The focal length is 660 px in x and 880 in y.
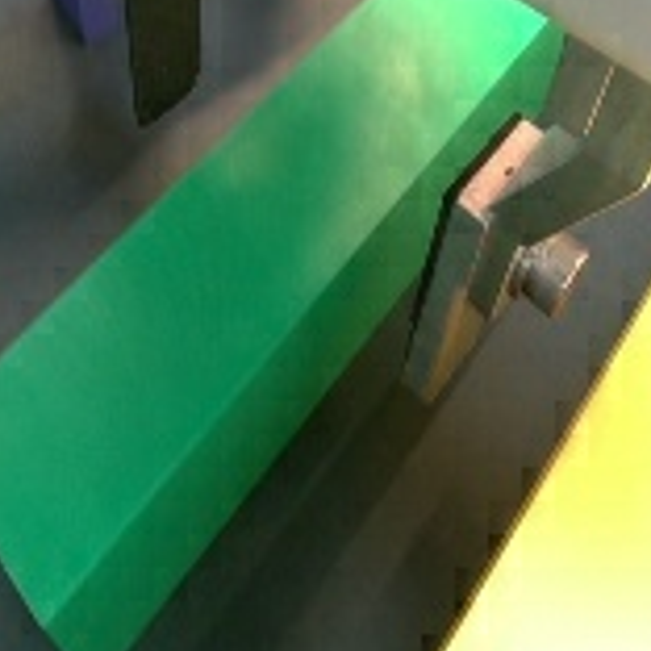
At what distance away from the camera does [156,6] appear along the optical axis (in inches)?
5.12

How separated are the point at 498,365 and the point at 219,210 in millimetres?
77

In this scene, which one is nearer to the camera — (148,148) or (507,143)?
(507,143)

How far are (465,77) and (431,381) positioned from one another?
58mm

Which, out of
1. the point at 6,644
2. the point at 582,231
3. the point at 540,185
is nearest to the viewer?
the point at 540,185

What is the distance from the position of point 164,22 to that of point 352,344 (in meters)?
0.070

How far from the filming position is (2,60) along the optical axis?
205mm

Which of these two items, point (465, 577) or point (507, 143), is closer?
point (507, 143)

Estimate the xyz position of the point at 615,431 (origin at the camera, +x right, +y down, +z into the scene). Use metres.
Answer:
(0.041, 0.012, 0.100)

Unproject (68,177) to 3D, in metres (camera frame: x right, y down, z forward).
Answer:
(-0.075, -0.033, 0.185)

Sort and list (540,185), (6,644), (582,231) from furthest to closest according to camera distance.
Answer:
(582,231)
(6,644)
(540,185)

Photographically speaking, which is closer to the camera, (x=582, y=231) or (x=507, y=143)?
(x=507, y=143)

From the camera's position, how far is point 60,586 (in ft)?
0.324

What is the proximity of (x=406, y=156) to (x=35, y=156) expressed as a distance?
11.3 centimetres

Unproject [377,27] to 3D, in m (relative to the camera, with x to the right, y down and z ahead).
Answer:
(0.013, -0.055, 0.165)

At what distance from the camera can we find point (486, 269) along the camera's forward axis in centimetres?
11.9

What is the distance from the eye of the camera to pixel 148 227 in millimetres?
132

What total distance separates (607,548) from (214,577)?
0.079 m

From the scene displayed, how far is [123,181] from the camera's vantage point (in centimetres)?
18.6

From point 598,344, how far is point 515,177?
7.5cm

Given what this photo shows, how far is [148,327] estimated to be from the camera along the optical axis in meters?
0.121

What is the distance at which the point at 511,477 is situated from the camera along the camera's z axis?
0.155 metres

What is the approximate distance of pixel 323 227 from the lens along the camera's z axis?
135 millimetres
